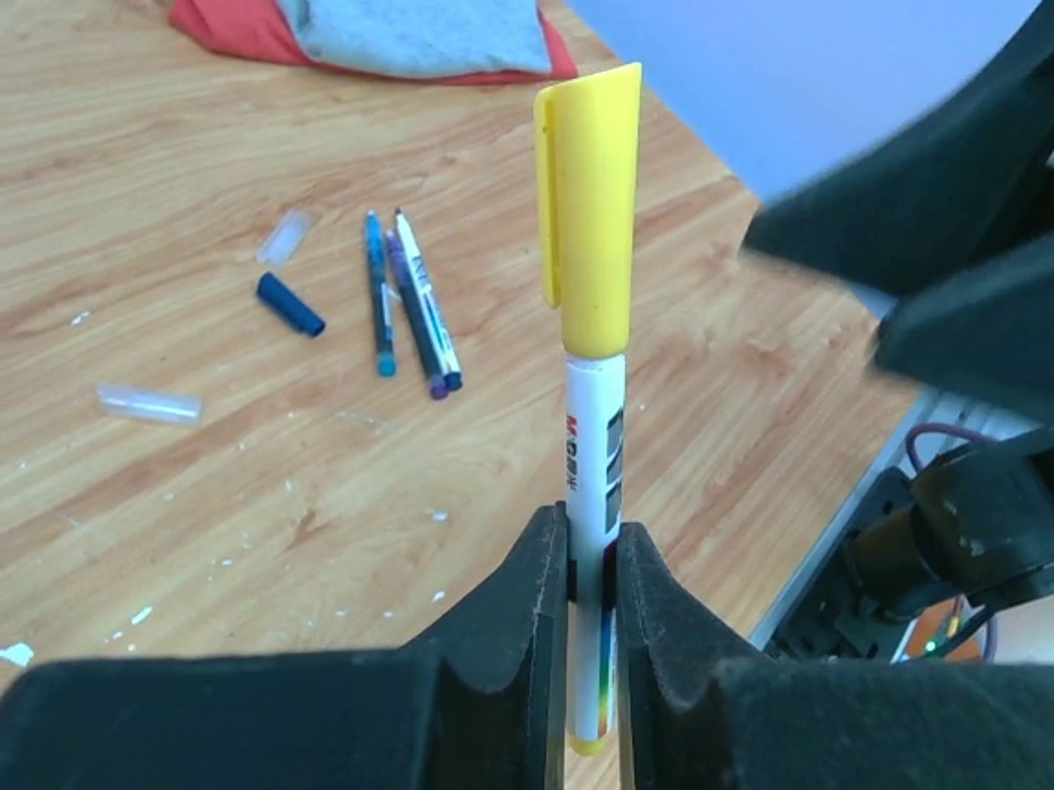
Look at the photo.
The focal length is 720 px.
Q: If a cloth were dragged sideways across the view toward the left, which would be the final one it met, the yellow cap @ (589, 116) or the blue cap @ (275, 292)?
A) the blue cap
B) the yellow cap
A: A
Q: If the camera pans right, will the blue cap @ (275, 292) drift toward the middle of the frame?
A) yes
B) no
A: B
